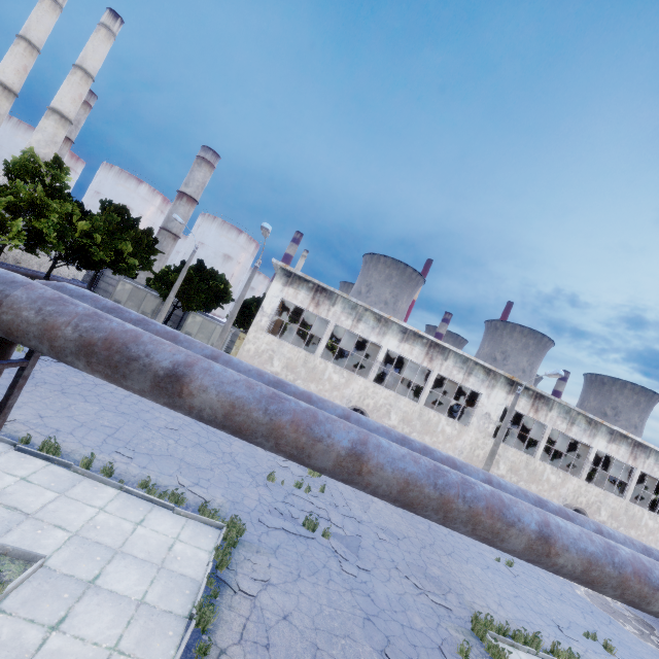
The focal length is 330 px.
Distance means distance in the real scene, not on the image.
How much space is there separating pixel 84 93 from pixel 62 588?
55670mm

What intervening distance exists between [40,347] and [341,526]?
42.2 ft

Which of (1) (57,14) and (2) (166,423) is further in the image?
(1) (57,14)

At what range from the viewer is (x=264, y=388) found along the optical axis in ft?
10.9

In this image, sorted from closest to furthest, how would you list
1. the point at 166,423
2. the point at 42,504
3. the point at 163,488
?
the point at 42,504, the point at 163,488, the point at 166,423

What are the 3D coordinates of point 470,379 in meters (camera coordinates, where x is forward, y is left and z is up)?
(23.89, -10.19, -3.62)

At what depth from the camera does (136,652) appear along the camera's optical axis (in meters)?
5.60

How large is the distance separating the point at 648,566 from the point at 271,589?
7.83m

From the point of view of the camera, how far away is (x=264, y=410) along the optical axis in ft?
10.3

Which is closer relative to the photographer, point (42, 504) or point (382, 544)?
point (42, 504)

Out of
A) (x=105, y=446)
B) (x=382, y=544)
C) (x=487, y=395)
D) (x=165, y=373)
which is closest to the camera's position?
(x=165, y=373)

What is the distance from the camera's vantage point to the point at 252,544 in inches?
378

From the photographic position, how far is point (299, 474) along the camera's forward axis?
15.9 metres

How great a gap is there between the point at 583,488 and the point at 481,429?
9329 millimetres

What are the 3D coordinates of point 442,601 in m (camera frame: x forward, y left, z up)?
(11.12, -3.81, -9.20)

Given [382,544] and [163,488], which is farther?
[382,544]

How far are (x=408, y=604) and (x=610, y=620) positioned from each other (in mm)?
13968

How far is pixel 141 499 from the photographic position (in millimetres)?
9281

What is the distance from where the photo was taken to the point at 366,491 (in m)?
3.36

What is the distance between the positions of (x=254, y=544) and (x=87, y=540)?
4.29m

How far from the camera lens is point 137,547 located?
7.68 m

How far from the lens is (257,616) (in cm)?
736

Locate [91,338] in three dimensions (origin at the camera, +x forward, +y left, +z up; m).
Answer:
(2.98, 2.15, -0.08)
